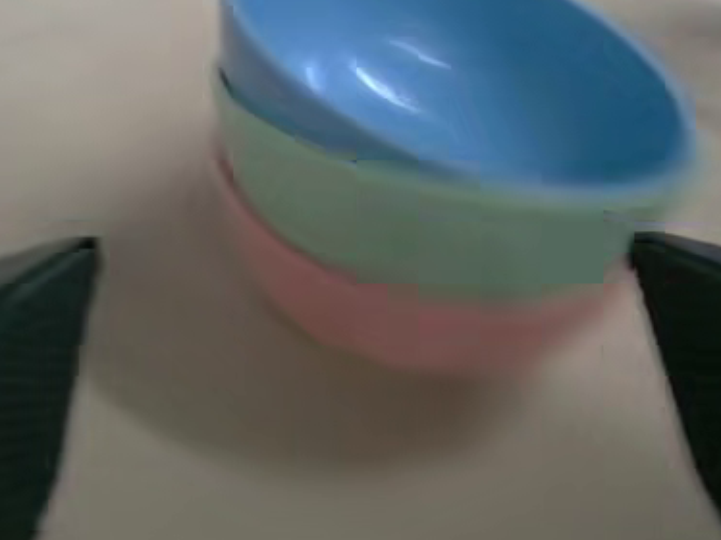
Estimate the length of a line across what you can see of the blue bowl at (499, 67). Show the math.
Physical size ≈ 12.1 cm
Endpoints: (225, 13), (686, 105)
Size in the image = √((686 − 225)² + (105 − 13)²) = 470 px
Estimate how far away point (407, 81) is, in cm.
24.3
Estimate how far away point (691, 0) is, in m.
0.438
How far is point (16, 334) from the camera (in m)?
0.073
